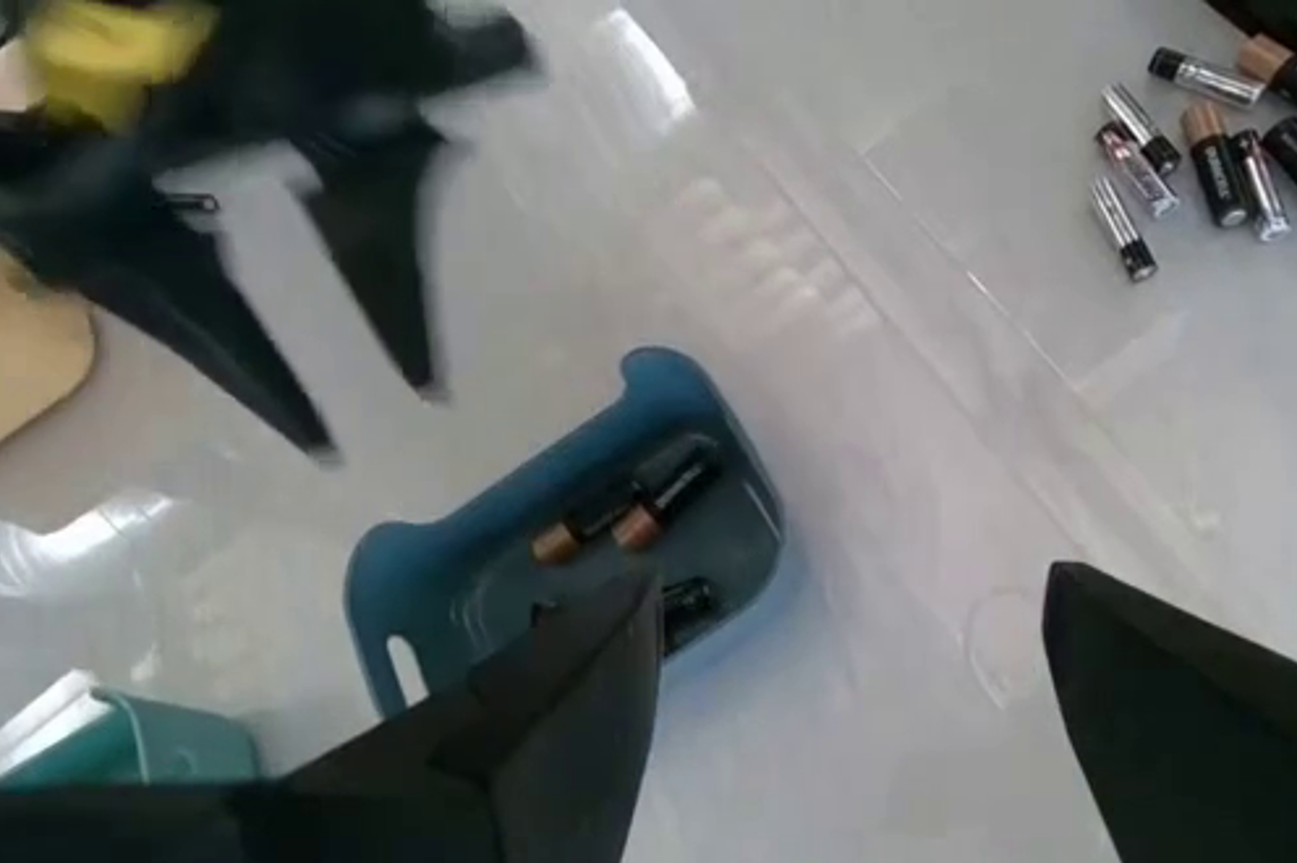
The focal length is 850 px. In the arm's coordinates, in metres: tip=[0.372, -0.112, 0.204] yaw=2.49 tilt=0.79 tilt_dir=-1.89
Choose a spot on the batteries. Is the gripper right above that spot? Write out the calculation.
Batteries: pixel (1230, 152)
Going straight down, the gripper lands at: (989, 734)
Offset right in the image ≈ 0.106 m
Offset up in the image ≈ 0.202 m
Image right, in the arm's axes = (cos(yaw), sin(yaw)) = (cos(2.49), sin(2.49)) = (-0.795, 0.606)
Image up, in the arm's axes = (-sin(yaw), cos(yaw)) = (-0.606, -0.795)
Move = offset right × image right + offset up × image up = 0.106 × (-0.795, 0.606) + 0.202 × (-0.606, -0.795) = (-0.207, -0.096) m
Goal = tip + move = (0.372, -0.112) + (-0.207, -0.096) = (0.165, -0.208) m
Distance to move = √((-0.207)² + (-0.096)²) = 0.228 m
Lined up (within 0.02 m)? 0.228 ≥ 0.02, so no
